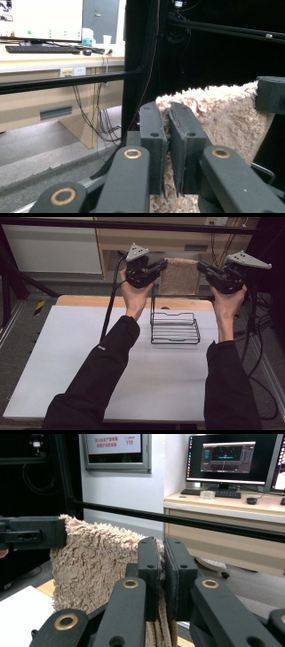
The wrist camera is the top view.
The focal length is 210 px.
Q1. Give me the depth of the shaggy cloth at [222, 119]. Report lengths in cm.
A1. 15.8 centimetres.

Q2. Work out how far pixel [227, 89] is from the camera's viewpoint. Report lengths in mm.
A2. 161 millimetres.

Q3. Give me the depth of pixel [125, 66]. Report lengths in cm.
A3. 130.3 centimetres.

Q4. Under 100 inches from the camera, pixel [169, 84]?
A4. Yes.

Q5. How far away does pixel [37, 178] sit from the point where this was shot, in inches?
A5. 52.8 inches.

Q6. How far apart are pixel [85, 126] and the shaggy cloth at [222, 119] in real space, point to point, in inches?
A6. 63.8 inches.

